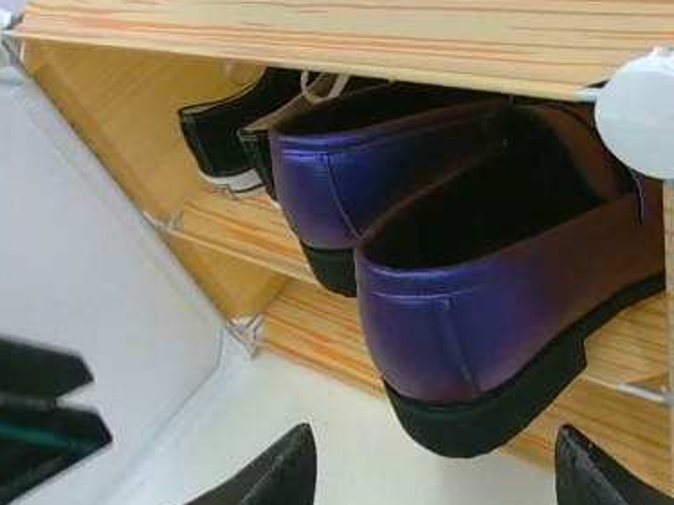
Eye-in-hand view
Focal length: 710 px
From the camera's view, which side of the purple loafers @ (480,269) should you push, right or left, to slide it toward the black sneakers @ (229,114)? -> Right
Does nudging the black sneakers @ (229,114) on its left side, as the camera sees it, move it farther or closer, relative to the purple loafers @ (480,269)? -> Closer
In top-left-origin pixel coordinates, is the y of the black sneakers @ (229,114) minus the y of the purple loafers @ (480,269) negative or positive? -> Negative
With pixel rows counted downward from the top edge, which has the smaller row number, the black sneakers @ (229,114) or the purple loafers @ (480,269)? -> The black sneakers
